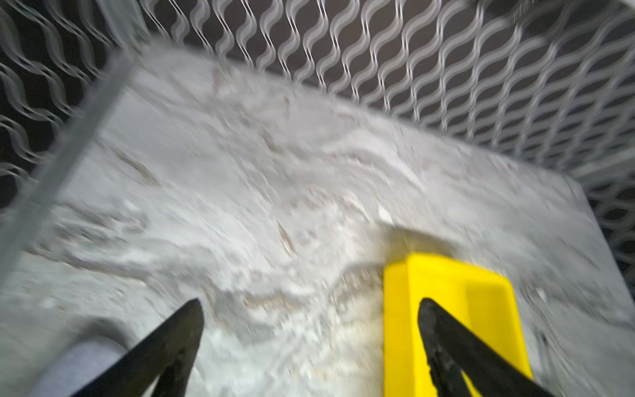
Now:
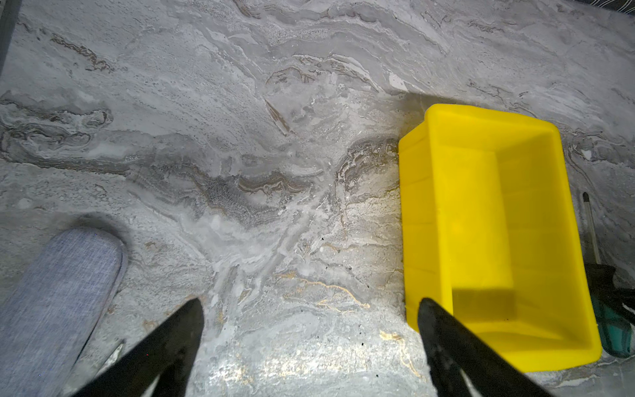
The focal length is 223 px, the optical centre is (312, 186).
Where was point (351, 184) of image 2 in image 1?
[342, 307]
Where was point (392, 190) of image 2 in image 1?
[376, 317]
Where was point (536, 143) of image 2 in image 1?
[495, 291]
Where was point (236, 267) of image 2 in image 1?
[228, 389]
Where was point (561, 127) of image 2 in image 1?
[518, 269]
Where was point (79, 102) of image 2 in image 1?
[124, 210]
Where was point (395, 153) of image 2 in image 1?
[381, 280]
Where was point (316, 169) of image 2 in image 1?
[312, 290]
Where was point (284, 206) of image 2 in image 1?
[280, 325]
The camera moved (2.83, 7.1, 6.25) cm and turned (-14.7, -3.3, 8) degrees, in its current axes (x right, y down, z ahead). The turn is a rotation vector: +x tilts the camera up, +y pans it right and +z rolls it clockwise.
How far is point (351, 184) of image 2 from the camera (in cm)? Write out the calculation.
Same point in image 1: (342, 307)
Lens distortion: small, but non-square pixels can throw off triangulation
Depth ≈ 28.5 cm
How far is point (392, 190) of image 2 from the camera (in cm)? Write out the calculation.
Same point in image 1: (376, 317)
Lens distortion: small, but non-square pixels can throw off triangulation
Depth ≈ 29.4 cm
